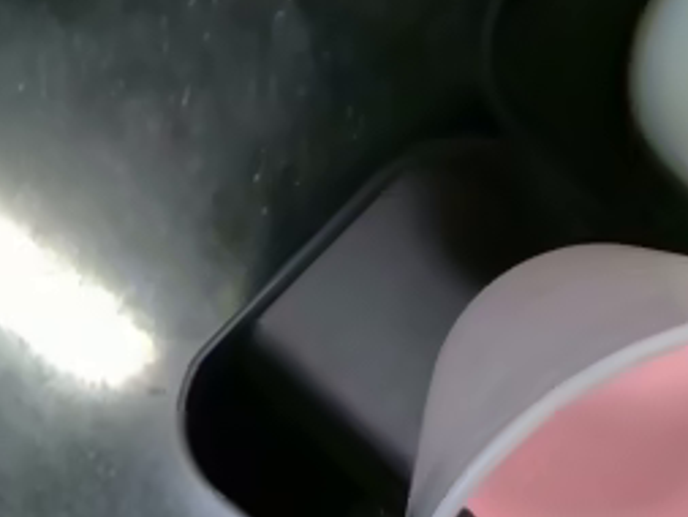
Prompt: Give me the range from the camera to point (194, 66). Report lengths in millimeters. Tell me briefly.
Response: Relative to the camera, point (194, 66) sits at a depth of 194 mm.

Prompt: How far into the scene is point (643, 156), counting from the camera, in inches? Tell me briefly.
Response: From the lens, point (643, 156) is about 7.9 in away.

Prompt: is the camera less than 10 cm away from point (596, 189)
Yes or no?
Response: No.

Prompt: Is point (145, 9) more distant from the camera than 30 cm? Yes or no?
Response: No.

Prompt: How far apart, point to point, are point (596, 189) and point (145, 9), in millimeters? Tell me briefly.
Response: Point (596, 189) and point (145, 9) are 108 mm apart.

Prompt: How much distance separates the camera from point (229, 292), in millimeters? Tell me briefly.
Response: Seen from the camera, point (229, 292) lies at a depth of 204 mm.

